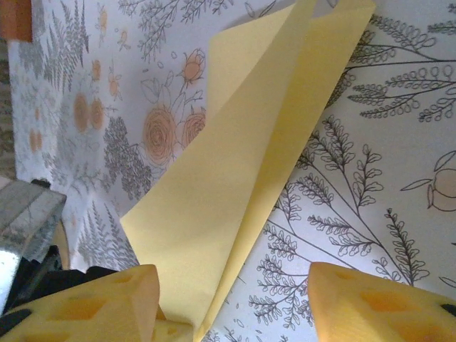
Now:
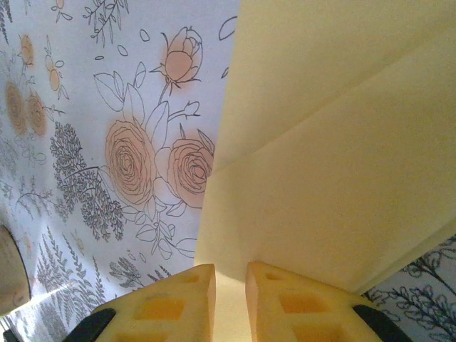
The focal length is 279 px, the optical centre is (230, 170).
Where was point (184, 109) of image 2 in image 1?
[193, 96]
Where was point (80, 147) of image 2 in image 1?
[126, 132]
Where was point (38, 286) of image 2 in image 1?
[77, 257]
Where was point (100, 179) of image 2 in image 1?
[137, 152]
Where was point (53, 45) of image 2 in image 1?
[115, 65]
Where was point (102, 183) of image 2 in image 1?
[139, 155]
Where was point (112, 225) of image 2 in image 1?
[143, 185]
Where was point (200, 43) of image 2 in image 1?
[204, 57]
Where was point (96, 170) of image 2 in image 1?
[135, 146]
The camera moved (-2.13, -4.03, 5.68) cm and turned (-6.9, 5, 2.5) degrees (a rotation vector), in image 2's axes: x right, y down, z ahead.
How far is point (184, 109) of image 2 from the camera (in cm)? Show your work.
Match in image 1: (193, 96)
Lens distortion: small
Without the rotation = (193, 96) rotated by (6.9, -5, -2.5) degrees = (162, 59)
Shift in y = 59 − 109 = -50 px
Pixels from centre = 59 − 170 = -111 px
Depth = (focal length × move down − pixels from centre × move ahead) ÷ shift = (279 × (-4.03) − (-111) × 5.68) ÷ (-50) = (-1124.37 − (-630.48)) ÷ (-50) = -493.89 ÷ (-50) = 9.9 cm
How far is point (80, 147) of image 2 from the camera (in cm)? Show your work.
Match in image 1: (126, 132)
Lens distortion: small
Without the rotation = (126, 132) rotated by (6.9, -5, -2.5) degrees = (92, 100)
Shift in y = 100 − 147 = -47 px
Pixels from centre = 100 − 170 = -70 px
Depth = (focal length × move down − pixels from centre × move ahead) ÷ shift = (279 × (-4.03) − (-70) × 5.68) ÷ (-47) = (-1124.37 − (-397.6)) ÷ (-47) = -726.77 ÷ (-47) = 15.5 cm
